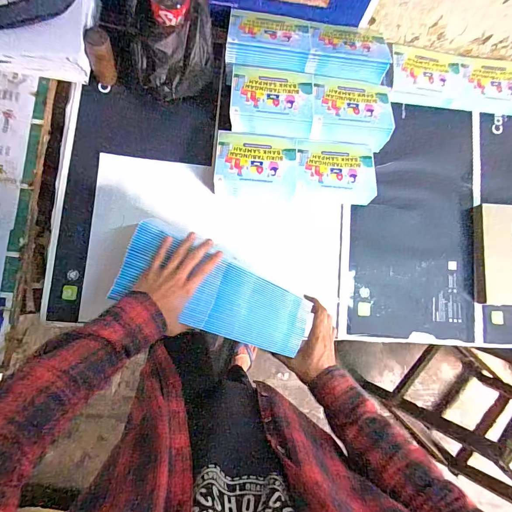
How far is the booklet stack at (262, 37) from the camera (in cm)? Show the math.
Edges: (226, 36), (310, 47)
Actual span ≈ 15.8 cm
Span in the image = √((310 - 226)² + (47 - 36)²) = 85 px
Focal length ≈ 330 px
Distance = focal length · actual span / span in the image = 330 · 15.8 / 85 = 61.3 cm
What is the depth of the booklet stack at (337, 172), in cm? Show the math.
Edges: (297, 172), (375, 172)
Actual span ≈ 15.3 cm
Span in the image = 375 - 297 = 78 px
Distance = focal length · actual span / span in the image = 330 · 15.3 / 78 = 64.7 cm
